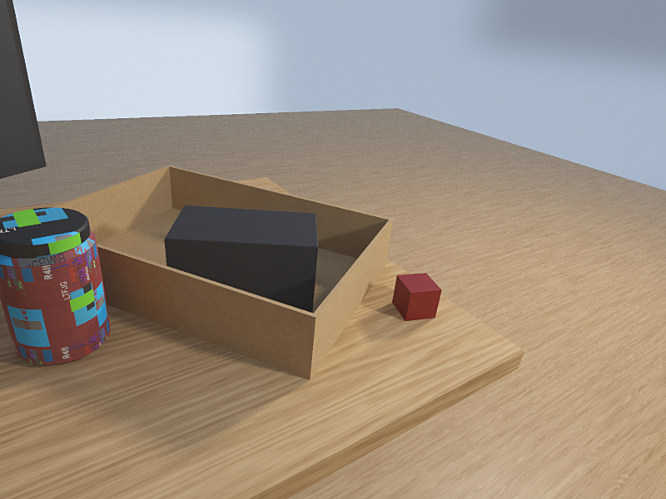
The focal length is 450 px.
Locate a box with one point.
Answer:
(248, 250)

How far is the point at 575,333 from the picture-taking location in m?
1.966

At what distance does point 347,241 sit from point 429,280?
0.154 metres

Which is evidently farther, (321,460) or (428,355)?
(428,355)

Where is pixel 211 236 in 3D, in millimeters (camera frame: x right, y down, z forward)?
(-132, -14, 496)

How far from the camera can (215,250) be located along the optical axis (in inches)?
19.38

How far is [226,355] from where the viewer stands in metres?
0.463

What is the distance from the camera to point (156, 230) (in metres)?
0.687

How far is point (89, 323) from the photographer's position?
428 millimetres

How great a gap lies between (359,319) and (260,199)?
0.864 feet

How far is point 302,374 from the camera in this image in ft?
1.455

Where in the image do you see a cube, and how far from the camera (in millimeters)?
[416, 296], 531 millimeters

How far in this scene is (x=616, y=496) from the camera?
50.16 inches

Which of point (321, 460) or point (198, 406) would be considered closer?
point (321, 460)

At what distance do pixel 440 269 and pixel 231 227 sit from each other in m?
1.966

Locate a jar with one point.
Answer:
(52, 285)

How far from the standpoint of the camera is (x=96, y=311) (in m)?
0.434

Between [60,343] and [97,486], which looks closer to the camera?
[97,486]

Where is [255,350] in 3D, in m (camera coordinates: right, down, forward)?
(-0.078, 0.101, 0.456)

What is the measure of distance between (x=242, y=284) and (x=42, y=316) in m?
0.192
